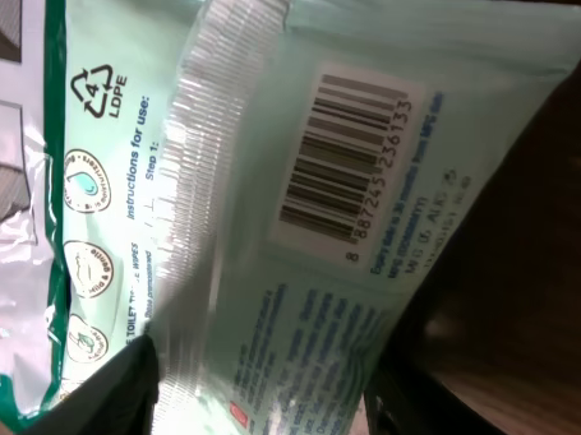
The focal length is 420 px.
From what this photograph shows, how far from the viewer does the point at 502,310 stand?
85mm

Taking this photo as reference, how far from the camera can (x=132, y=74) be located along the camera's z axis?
76 mm

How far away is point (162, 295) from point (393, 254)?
4.9 cm

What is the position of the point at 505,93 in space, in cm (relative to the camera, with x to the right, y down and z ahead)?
(3.3, -1.9, 6.6)

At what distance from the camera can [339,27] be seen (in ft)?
0.218

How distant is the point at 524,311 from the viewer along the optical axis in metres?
0.084

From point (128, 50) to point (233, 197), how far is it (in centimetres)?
3.4

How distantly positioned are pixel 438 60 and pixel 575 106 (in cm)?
2.5

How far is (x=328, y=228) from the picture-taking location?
70 millimetres

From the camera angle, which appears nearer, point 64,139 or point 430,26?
point 430,26

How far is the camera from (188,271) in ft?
0.272

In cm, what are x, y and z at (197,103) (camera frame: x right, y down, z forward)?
(-1.7, -2.0, 7.3)

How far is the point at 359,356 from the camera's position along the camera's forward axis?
0.253ft

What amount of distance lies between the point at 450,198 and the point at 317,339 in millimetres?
34

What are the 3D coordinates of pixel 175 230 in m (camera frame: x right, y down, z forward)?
(-0.023, 0.003, 0.082)

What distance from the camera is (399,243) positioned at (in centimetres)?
7.0

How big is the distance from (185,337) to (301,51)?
6.1 cm

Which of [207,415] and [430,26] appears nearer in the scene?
[430,26]

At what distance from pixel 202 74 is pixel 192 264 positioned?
0.119 ft

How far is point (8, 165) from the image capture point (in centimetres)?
9.1
